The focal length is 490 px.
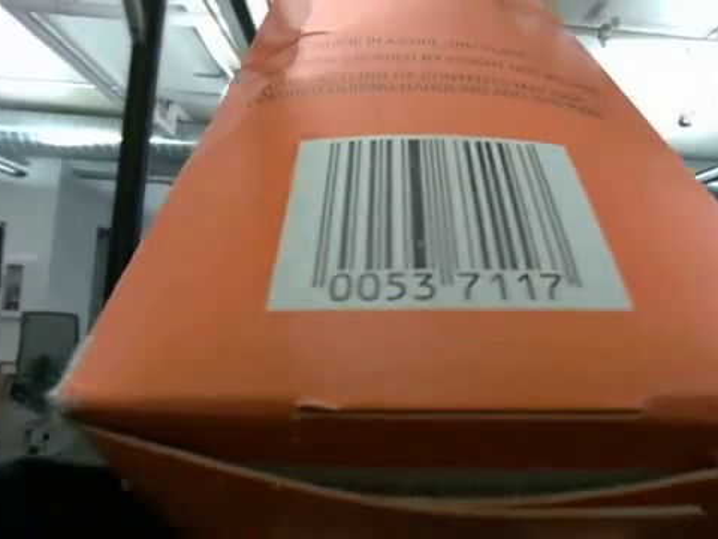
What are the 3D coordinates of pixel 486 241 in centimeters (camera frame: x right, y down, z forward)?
(1.7, -0.4, 6.2)

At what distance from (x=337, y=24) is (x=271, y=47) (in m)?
0.015

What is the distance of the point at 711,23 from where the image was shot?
273.7 cm

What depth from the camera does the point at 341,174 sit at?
72 mm

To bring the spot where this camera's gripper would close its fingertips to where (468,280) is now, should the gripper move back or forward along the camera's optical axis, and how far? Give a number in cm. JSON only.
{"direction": "back", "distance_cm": 5.0}

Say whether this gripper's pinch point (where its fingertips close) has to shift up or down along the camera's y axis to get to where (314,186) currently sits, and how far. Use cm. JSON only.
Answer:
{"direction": "up", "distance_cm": 3.1}

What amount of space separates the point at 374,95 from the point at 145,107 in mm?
738

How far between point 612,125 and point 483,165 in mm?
30

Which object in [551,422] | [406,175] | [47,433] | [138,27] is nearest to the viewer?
[551,422]

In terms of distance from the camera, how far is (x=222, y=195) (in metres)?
0.074

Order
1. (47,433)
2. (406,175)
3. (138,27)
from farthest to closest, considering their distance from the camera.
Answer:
(47,433) > (138,27) > (406,175)

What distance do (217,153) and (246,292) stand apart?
3.3cm

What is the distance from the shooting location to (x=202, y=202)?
7.4 centimetres

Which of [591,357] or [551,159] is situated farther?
[551,159]

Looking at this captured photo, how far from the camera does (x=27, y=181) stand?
454.7 cm

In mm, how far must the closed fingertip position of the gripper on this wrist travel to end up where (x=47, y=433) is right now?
4576

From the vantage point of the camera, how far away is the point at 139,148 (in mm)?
716

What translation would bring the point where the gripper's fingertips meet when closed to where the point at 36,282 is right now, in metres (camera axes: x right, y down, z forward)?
(-2.898, 0.096, 4.331)

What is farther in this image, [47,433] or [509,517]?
[47,433]

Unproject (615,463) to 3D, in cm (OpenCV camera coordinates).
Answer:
(2.8, 2.1, 5.0)

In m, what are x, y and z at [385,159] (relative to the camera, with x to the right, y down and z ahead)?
(0.004, -0.017, 0.073)

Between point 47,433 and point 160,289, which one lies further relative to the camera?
point 47,433

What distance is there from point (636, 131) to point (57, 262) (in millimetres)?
5261

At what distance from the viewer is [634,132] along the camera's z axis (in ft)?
0.271

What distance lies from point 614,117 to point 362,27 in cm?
5.3

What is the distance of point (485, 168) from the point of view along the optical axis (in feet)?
0.234

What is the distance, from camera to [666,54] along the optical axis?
2.994 meters
